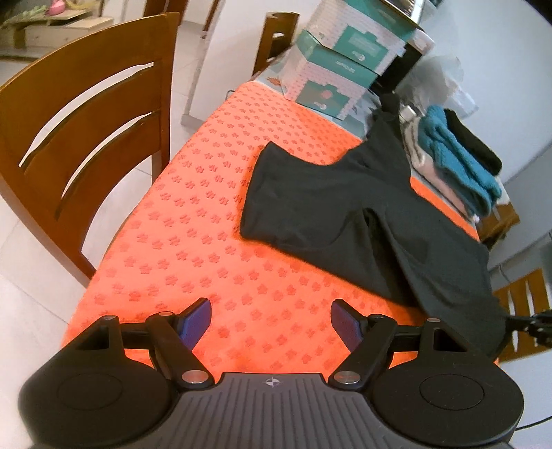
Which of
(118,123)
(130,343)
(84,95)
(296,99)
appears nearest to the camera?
(130,343)

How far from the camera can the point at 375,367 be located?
0.06 m

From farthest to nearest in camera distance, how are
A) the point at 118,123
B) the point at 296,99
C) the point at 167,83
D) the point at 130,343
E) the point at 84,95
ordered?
the point at 296,99, the point at 167,83, the point at 118,123, the point at 84,95, the point at 130,343

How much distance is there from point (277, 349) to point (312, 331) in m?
0.05

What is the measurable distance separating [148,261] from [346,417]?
0.755 feet

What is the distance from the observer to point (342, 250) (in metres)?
0.33

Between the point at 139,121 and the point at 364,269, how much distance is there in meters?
0.51

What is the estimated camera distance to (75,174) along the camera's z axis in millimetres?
343

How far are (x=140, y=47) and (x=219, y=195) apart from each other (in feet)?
1.10

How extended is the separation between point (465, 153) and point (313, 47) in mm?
478

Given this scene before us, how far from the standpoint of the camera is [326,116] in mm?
540

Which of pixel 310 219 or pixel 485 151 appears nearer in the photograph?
pixel 310 219

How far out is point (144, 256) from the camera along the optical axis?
0.757 ft

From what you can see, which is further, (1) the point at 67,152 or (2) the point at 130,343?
(1) the point at 67,152

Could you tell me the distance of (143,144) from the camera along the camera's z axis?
1.614ft

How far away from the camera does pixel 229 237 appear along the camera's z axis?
28.1cm

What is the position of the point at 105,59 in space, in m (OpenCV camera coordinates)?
(-0.264, -0.283, 0.267)

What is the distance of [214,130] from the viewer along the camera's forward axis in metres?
0.36

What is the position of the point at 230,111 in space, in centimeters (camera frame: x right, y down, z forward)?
(-7.1, -21.7, 39.6)

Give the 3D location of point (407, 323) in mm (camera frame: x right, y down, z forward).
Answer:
(200, 124, 331)

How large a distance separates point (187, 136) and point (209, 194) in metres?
1.32

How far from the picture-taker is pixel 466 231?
60.0 centimetres

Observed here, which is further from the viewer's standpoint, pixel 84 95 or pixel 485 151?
pixel 485 151
